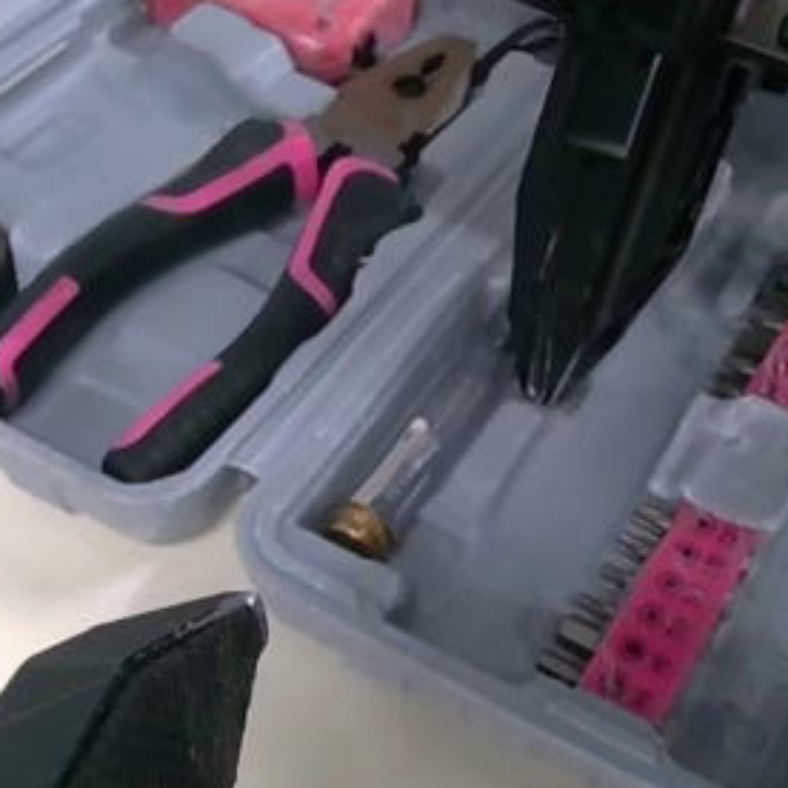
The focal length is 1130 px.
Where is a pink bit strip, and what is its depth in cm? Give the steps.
Location: (663, 626)
Edge pixels: (632, 590), (712, 634)
Size in pixels = √((712 - 632)² + (634 - 590)²) = 91 px
Actual size ≈ 1.6 cm
Depth = focal length × actual size / size in pixels = 1130 × 1.6 / 91 = 19.9 cm
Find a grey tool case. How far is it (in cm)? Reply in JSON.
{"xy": [67, 107], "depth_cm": 27.2}
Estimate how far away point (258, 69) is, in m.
0.281
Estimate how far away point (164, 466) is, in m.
0.210
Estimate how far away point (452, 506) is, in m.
0.223
